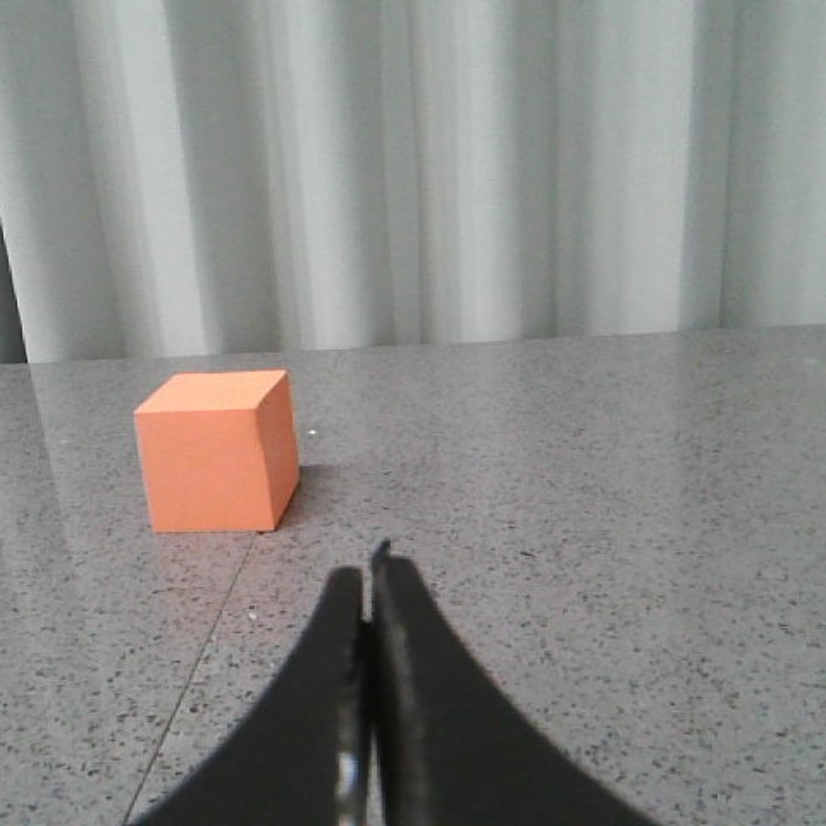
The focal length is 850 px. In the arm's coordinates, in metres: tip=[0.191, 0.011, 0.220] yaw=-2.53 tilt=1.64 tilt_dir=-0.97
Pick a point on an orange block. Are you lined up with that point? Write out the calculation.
Orange block: at (217, 451)
Where the gripper would land if it went straight down: below the picture
Gap right in the picture ≈ -0.074 m
Gap up in the picture ≈ 0.264 m
Picture right, in the arm's axes = (cos(yaw), sin(yaw)) = (cos(-2.53), sin(-2.53)) = (-0.819, -0.574)
Picture up, in the arm's axes = (-sin(yaw), cos(yaw)) = (0.574, -0.819)
Move = gap right * picture right + gap up * picture up = -0.074 * (-0.819, -0.574) + 0.264 * (0.574, -0.819) = (0.212, -0.174) m
Goal = tip + move = (0.191, 0.011) + (0.212, -0.174) = (0.403, -0.163) m
Length of the move = sqrt(0.212^2 + (-0.174)^2) = 0.274 m
Lined up (within 0.02 m)? 0.274 >= 0.02, so no
